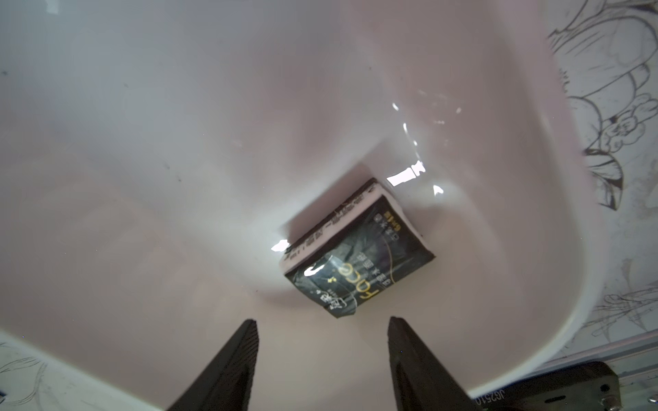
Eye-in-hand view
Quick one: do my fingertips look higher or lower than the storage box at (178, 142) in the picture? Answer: lower
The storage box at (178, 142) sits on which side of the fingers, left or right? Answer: left
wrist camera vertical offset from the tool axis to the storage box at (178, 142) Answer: up by 6.1 cm
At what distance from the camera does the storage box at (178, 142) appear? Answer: around 11.2 cm
